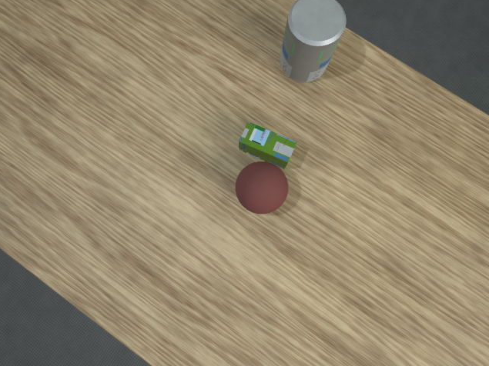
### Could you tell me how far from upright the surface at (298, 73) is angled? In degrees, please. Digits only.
0

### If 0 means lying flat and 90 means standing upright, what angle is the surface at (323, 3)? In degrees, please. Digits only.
0

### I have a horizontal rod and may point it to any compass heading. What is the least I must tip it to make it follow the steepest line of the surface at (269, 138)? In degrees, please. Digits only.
0

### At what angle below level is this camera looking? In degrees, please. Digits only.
80

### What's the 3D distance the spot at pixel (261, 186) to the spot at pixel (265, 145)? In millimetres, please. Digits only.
65

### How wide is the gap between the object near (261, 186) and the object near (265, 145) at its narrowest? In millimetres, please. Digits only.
8

